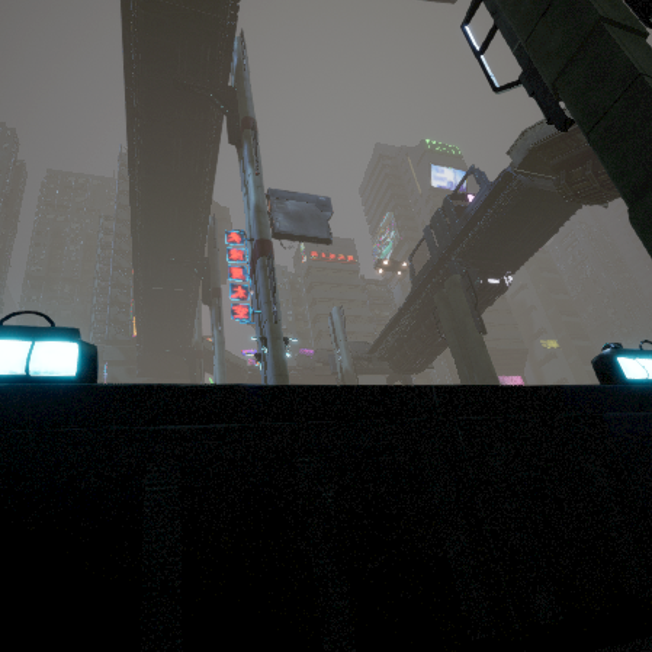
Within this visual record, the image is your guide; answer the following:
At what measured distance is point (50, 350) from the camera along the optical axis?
2935mm

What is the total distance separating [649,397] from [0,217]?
84.2m

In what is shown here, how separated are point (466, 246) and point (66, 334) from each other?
2648 centimetres

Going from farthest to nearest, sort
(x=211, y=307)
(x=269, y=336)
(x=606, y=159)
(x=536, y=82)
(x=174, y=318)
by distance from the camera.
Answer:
(x=174, y=318)
(x=211, y=307)
(x=269, y=336)
(x=536, y=82)
(x=606, y=159)

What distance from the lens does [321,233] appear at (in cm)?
2587

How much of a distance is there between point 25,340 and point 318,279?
71.2 metres

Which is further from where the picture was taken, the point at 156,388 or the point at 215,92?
the point at 215,92

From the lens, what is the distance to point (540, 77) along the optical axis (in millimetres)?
6399

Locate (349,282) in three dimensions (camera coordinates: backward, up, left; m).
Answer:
(-75.58, 6.76, -3.76)

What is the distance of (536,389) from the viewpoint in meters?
4.12

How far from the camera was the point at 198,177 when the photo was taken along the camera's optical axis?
34700 millimetres

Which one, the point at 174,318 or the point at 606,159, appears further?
the point at 174,318

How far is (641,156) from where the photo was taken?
185 inches

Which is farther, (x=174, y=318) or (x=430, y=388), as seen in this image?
(x=174, y=318)

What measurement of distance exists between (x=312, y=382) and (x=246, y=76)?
38.0 meters

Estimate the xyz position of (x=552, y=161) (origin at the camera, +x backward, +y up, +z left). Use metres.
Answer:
(-22.19, 7.52, -10.51)

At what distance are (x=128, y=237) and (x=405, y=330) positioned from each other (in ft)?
171

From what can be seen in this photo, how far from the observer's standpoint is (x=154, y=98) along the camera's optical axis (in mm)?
29486

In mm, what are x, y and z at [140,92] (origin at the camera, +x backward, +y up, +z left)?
(-29064, 13792, 11061)

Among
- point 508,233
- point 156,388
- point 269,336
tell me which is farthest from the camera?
point 508,233

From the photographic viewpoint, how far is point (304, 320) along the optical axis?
72353mm

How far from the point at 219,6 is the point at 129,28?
5.23 meters

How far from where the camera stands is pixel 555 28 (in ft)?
19.1
